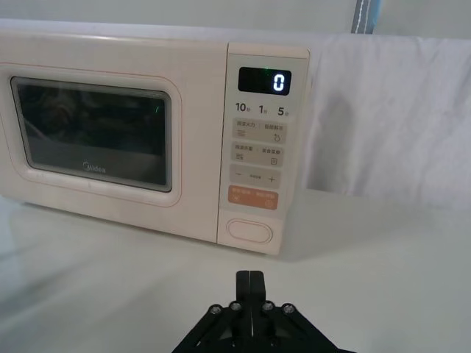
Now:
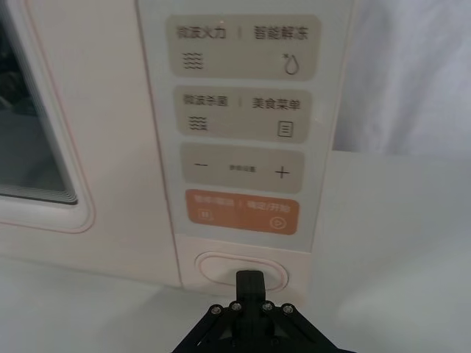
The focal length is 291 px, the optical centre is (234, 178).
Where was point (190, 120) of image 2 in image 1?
[236, 154]
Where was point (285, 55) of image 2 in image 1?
[275, 134]
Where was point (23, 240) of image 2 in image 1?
[132, 212]
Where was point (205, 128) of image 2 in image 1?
[242, 158]
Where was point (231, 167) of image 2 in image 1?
[250, 175]
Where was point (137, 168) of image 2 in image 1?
[209, 174]
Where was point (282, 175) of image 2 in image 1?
[271, 180]
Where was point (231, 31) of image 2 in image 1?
[256, 124]
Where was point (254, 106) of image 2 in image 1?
[262, 151]
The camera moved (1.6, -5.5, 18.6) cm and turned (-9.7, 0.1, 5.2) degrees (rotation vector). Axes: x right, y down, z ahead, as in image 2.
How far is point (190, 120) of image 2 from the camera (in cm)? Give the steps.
In image 1: (236, 154)
Lens distortion: small
Corrected for the turn = (236, 154) rotated by (9.7, -0.1, -5.2) degrees = (231, 103)
Parallax in x = 231 - 190 = 41 px
Pixels from centre = 231 - 234 = -3 px
Depth = (focal length · move right - pixels from centre · move ahead) / parallax = (291 · 1.6 - (-3) · 18.6) / 41 = (465.6 - (-55.8)) / 41 = 521.4 / 41 = 12.7 cm
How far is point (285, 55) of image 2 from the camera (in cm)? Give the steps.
In image 1: (275, 134)
Lens distortion: small
Corrected for the turn = (275, 134) rotated by (9.7, -0.1, -5.2) degrees = (270, 78)
Parallax in y = 78 - 55 = 23 px
Pixels from centre = 78 - 178 = -100 px
Depth = (focal length · move down - pixels from centre · move ahead) / parallax = (291 · (-5.5) - (-100) · 18.6) / 23 = (-1600.5 - (-1860)) / 23 = 259.5 / 23 = 11.3 cm
